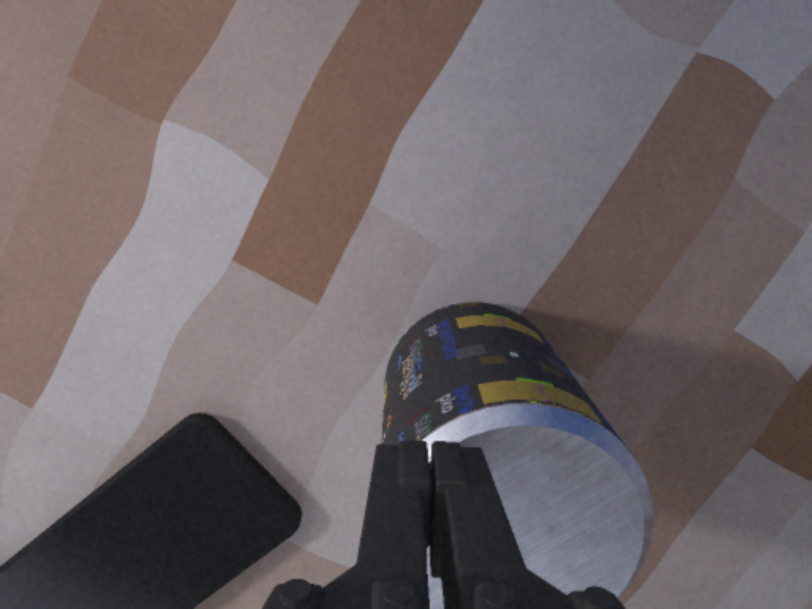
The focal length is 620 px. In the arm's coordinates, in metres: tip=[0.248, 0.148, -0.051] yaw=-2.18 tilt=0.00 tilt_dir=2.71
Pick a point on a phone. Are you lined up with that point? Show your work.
Phone: pixel (157, 528)
Spot straight below the gripper: (424, 458)
Error right in the image ≈ -0.110 m
Error up in the image ≈ -0.094 m
Image right, in the arm's axes = (cos(yaw), sin(yaw)) = (cos(-2.18), sin(-2.18)) = (-0.572, -0.820)
Image up, in the arm's axes = (-sin(yaw), cos(yaw)) = (0.820, -0.572)
Move = error right × image right + error up × image up = -0.110 × (-0.572, -0.820) + (-0.094) × (0.820, -0.572) = (-0.014, 0.144) m
Goal = tip + move = (0.248, 0.148) + (-0.014, 0.144) = (0.234, 0.292) m
Length of the move = √((-0.014)² + 0.144²) = 0.145 m
Lined up (within 0.02 m)? 0.145 ≥ 0.02, so no
